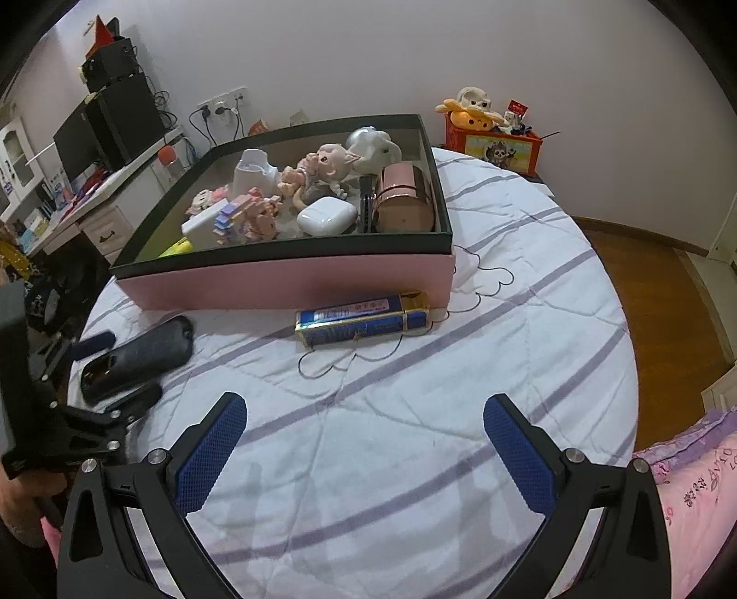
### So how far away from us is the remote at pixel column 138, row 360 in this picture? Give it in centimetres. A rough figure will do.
17 cm

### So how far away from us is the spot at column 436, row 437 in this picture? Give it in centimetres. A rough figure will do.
13 cm

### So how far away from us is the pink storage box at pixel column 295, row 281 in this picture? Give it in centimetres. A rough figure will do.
17 cm

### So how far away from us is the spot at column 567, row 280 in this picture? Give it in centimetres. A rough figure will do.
18 cm

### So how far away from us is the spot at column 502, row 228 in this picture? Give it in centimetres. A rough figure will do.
22 cm

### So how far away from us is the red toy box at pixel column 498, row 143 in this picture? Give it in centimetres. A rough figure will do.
75 cm

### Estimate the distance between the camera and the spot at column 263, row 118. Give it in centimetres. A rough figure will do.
92 cm

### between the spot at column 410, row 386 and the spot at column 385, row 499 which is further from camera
the spot at column 410, row 386

